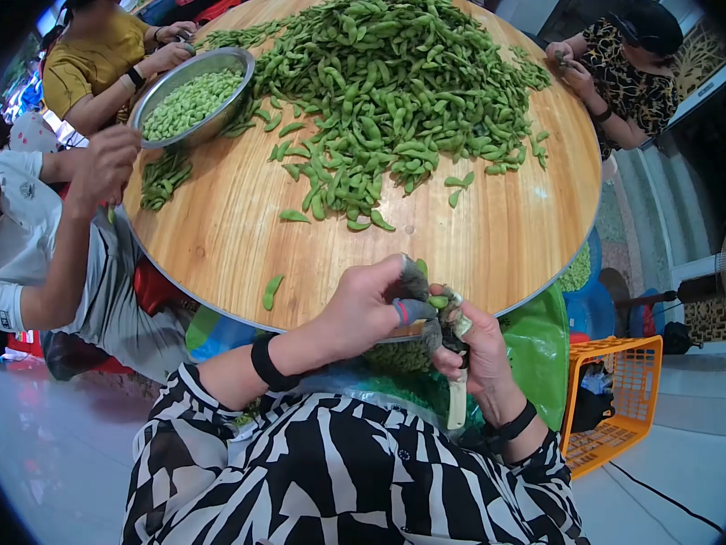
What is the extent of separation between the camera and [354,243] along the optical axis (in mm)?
365

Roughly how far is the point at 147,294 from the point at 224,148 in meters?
0.568

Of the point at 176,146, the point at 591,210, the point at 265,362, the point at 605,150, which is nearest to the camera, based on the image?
the point at 265,362

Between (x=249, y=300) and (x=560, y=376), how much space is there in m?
0.570

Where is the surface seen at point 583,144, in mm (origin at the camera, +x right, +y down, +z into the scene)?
(492, -300, 433)

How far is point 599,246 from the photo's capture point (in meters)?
0.763

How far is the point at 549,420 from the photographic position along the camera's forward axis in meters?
0.392

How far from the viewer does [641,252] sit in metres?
1.052

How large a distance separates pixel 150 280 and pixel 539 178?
3.301ft

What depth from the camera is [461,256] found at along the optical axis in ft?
1.219

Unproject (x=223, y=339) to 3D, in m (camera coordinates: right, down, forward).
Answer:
(-0.263, 0.123, 0.463)

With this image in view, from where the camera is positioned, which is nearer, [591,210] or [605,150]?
[591,210]

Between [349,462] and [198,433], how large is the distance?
0.146 m

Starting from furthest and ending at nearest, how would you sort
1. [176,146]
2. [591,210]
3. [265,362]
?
[591,210]
[176,146]
[265,362]

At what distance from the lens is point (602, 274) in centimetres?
109.8

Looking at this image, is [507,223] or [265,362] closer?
[265,362]

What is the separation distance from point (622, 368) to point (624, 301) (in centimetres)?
72.9

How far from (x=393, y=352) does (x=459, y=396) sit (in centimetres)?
22.9

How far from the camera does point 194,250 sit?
1.156 feet

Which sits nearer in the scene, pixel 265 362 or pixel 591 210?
pixel 265 362

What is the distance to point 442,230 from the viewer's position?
37.6 cm

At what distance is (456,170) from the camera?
1.294 feet

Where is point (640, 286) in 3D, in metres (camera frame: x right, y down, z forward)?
(1.626, 0.058, 1.018)
